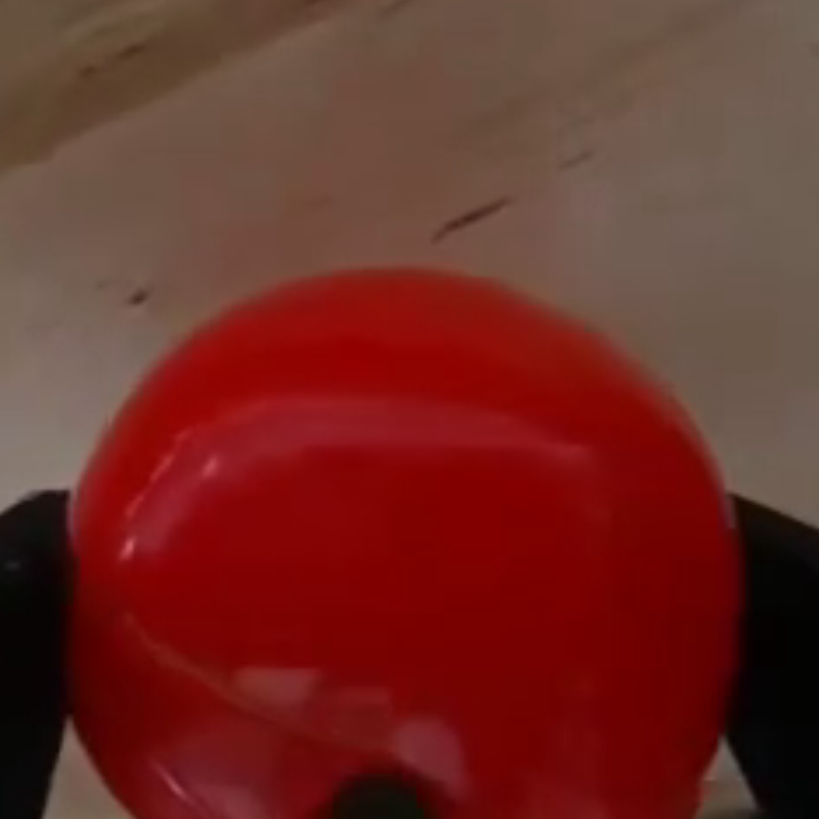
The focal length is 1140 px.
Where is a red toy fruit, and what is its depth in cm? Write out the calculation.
Position in the image: (411, 586)
Edge pixels: (75, 614), (736, 614)
Span in pixels = 736 - 75 = 661 px
Real span ≈ 5.0 cm
Depth = focal length · real span / span in pixels = 1140 · 5.0 / 661 = 8.6 cm
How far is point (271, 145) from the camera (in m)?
0.12
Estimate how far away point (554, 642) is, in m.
0.08
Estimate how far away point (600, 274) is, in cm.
12.1
